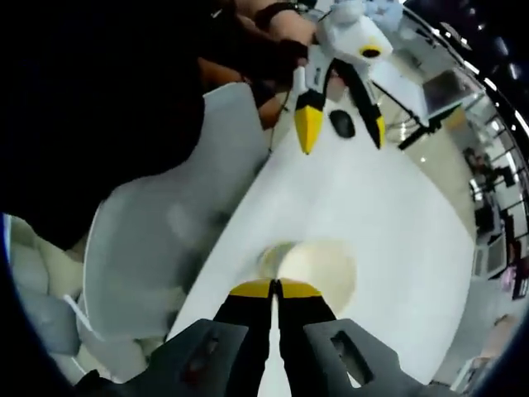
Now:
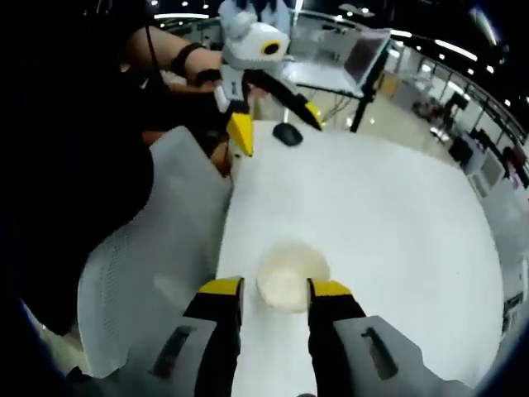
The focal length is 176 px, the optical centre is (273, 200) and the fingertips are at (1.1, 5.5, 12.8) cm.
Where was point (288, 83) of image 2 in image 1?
[369, 87]
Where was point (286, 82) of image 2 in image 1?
[368, 86]
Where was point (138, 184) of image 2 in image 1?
[183, 139]
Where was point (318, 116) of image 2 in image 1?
[383, 134]
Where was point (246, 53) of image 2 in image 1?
[344, 45]
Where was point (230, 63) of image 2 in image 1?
[321, 45]
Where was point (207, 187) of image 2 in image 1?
[247, 147]
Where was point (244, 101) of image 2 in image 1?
[322, 94]
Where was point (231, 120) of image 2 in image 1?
[302, 111]
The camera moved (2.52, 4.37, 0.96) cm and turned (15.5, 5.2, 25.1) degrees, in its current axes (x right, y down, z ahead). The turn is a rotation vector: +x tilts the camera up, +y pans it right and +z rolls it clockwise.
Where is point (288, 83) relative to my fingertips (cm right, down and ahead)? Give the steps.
Same point in image 1: (369, 87)
Lens distortion: too large to triangulate
Depth ≈ 22.5 cm
Right of the camera ≈ 2.4 cm
Down from the camera ≈ -18.1 cm
Offset = (right, down, depth) − fingertips = (2.4, -18.1, 22.5) − (1.1, 5.5, 12.8) = (1.3, -23.6, 9.7) cm
Between the fingers? no
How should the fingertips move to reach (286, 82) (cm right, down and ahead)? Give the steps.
Same point in image 1: (368, 86)
Lens distortion: too large to triangulate
Depth ≈ 22.3 cm
Right of the camera ≈ 2.0 cm
Down from the camera ≈ -18.1 cm
Offset = (right, down, depth) − fingertips = (2.0, -18.1, 22.3) − (1.1, 5.5, 12.8) = (0.9, -23.6, 9.5) cm
Between the fingers? no
